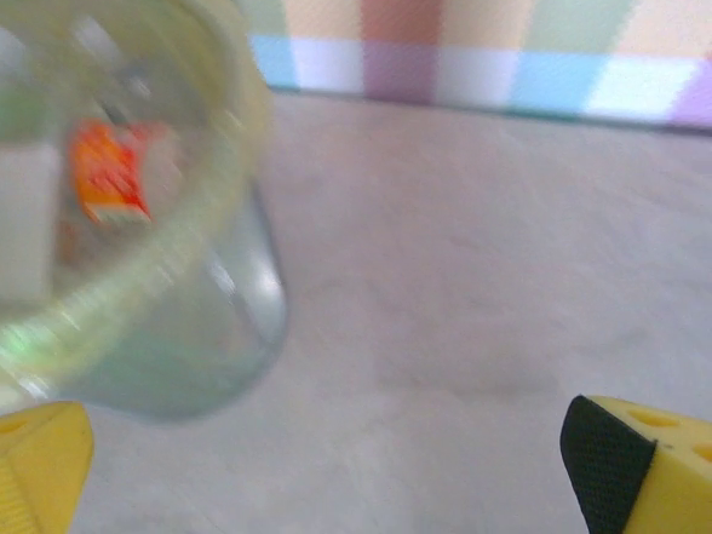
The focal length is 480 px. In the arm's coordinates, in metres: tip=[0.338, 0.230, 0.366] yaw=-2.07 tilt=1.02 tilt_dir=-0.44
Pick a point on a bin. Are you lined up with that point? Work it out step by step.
Bin: pixel (193, 329)
Where the gripper would land if lowered straight down: (370, 513)
Error right in the image ~ -0.109 m
Error up in the image ~ 0.104 m
Image right, in the arm's axes = (cos(yaw), sin(yaw)) = (cos(-2.07), sin(-2.07)) = (-0.479, -0.878)
Image up, in the arm's axes = (-sin(yaw), cos(yaw)) = (0.878, -0.479)
Move = error right * image right + error up * image up = -0.109 * (-0.479, -0.878) + 0.104 * (0.878, -0.479) = (0.144, 0.046) m
Goal = tip + move = (0.338, 0.230) + (0.144, 0.046) = (0.482, 0.276) m
Length of the move = sqrt(0.144**2 + 0.046**2) = 0.151 m
Lined up (within 0.02 m)? 0.151 >= 0.02, so no
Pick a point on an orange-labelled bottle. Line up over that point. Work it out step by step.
Orange-labelled bottle: pixel (113, 171)
Where the gripper would land if lowered straight down: (370, 513)
Error right in the image ~ -0.125 m
Error up in the image ~ 0.155 m
Image right, in the arm's axes = (cos(yaw), sin(yaw)) = (cos(-2.07), sin(-2.07)) = (-0.479, -0.878)
Image up, in the arm's axes = (-sin(yaw), cos(yaw)) = (0.878, -0.479)
Move = error right * image right + error up * image up = -0.125 * (-0.479, -0.878) + 0.155 * (0.878, -0.479) = (0.196, 0.036) m
Goal = tip + move = (0.338, 0.230) + (0.196, 0.036) = (0.534, 0.266) m
Length of the move = sqrt(0.196**2 + 0.036**2) = 0.199 m
Lined up before moving (within 0.02 m)? 0.199 >= 0.02, so no
